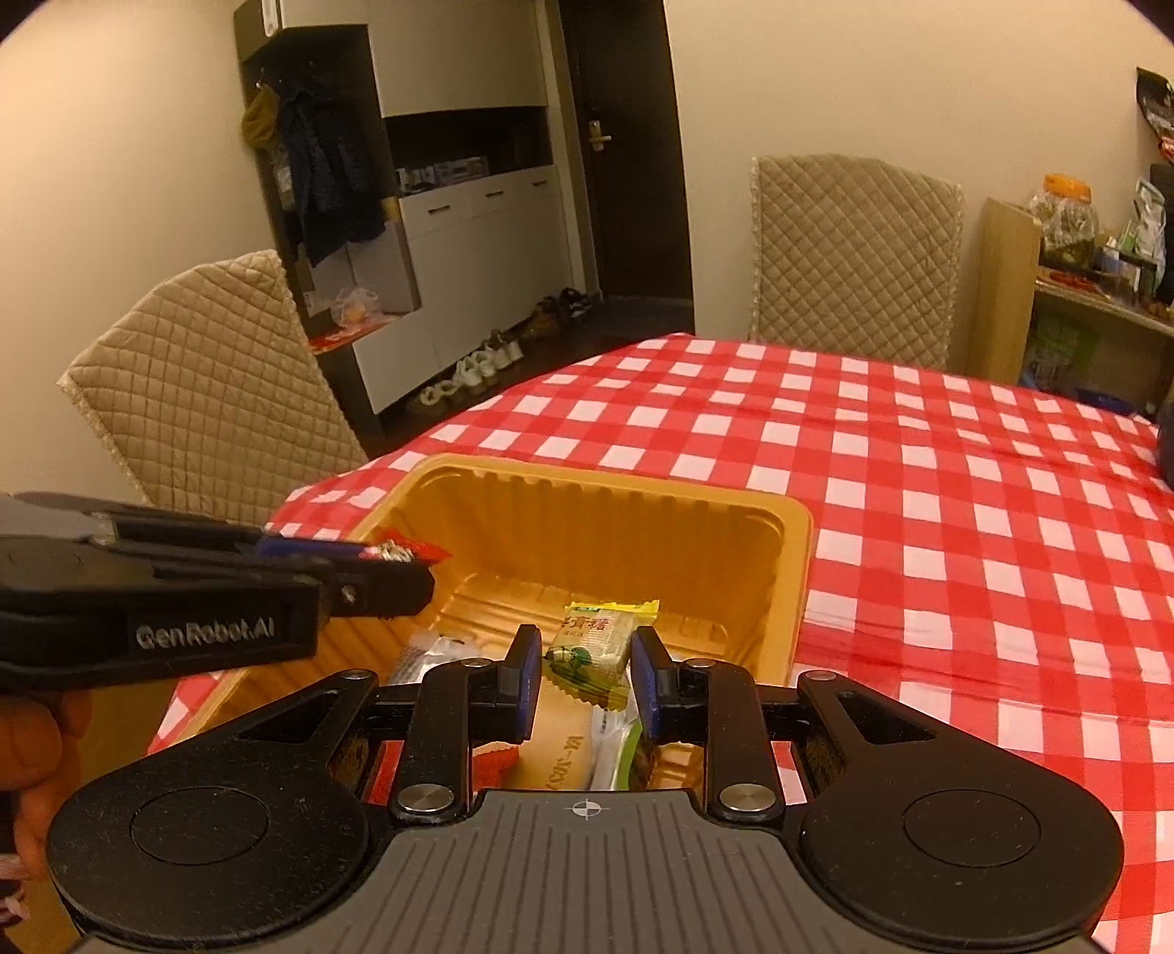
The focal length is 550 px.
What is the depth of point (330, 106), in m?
1.566
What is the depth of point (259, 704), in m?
0.202
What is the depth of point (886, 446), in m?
0.376
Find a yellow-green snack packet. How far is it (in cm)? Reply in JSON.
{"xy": [585, 660], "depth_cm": 14.1}
